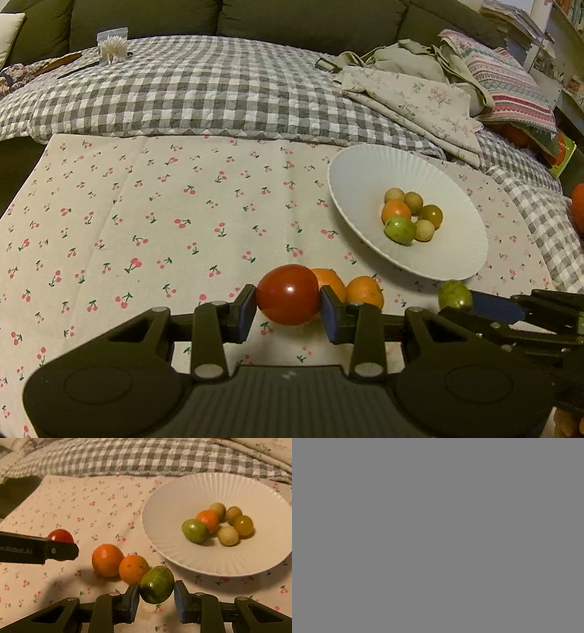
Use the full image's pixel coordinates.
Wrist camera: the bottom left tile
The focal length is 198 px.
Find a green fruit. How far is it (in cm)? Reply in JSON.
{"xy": [156, 584], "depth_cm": 13.1}
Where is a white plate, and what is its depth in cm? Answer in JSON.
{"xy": [275, 540], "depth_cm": 21.6}
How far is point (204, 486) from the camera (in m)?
0.319
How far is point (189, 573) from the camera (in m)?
0.233
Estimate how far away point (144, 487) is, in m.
0.394
